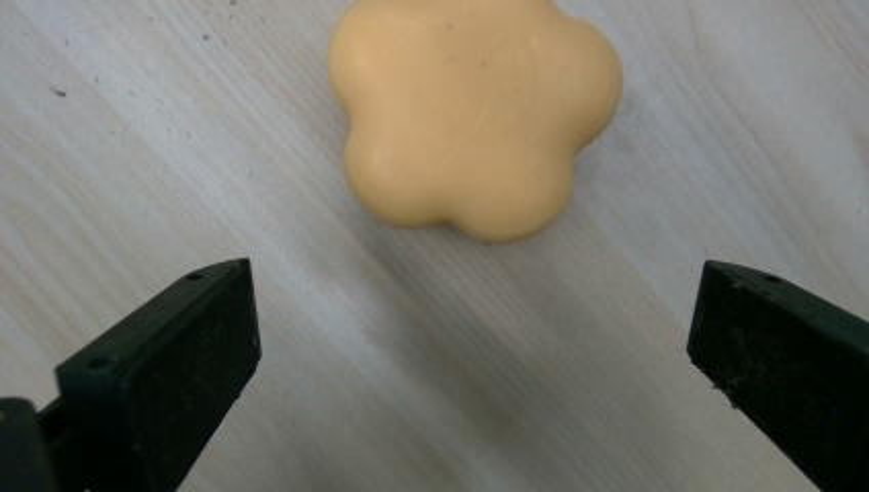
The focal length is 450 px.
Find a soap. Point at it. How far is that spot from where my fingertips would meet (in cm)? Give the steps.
Where the fingertips would meet: pixel (469, 271), depth ≈ 11.2 cm
Soap: pixel (476, 113), depth ≈ 9.2 cm
Ahead = object depth - fingertip depth = 9.2 - 11.2 = -2.0 cm
Right of the fingertips ≈ 0.0 cm
Down from the fingertips ≈ -3.4 cm
Total distance = sqrt(ahead^2 + right^2 + down^2) = sqrt((-2.0)^2 + 0.0^2 + (-3.4)^2) = 3.9 cm
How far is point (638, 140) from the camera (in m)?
0.12
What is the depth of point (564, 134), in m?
0.09
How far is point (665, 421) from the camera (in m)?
0.14
